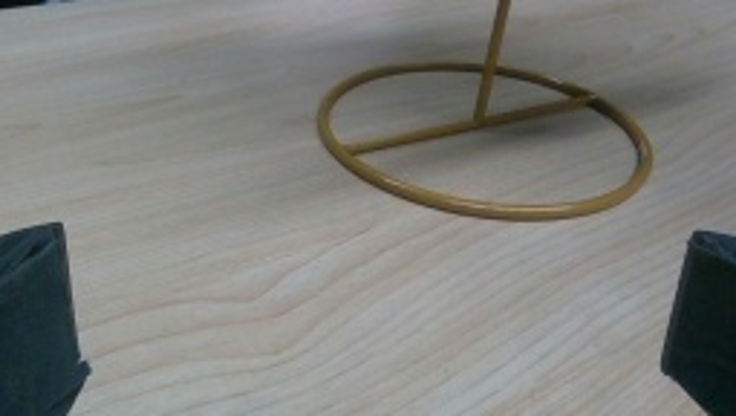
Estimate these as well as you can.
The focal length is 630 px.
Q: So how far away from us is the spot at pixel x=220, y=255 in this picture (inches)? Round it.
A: 9
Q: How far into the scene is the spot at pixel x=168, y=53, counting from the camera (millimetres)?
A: 380
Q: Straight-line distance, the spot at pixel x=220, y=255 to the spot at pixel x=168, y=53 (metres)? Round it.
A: 0.21
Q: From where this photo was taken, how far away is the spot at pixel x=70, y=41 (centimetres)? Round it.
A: 39
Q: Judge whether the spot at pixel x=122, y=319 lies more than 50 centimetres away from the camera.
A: no
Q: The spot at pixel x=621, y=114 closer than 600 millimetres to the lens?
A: yes
